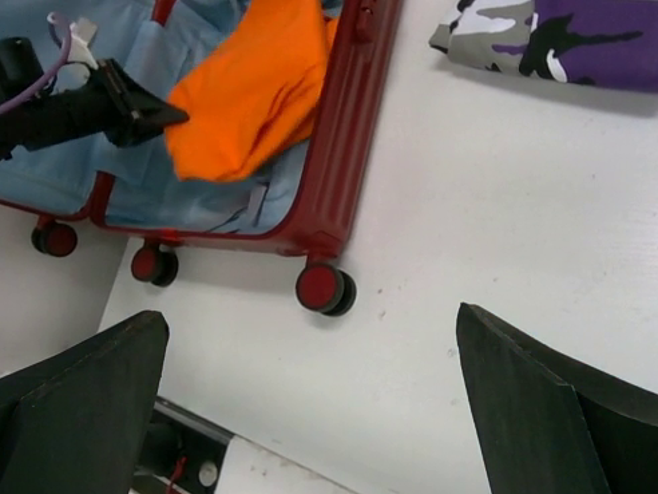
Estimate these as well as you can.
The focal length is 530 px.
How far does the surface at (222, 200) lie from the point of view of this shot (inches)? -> around 29.0 in
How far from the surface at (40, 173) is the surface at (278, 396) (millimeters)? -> around 477 mm
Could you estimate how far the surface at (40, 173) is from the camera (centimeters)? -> around 75.8 cm
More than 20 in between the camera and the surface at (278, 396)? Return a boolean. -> true
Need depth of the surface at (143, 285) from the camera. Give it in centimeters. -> around 83.6 cm
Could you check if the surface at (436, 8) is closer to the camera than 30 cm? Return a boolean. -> false
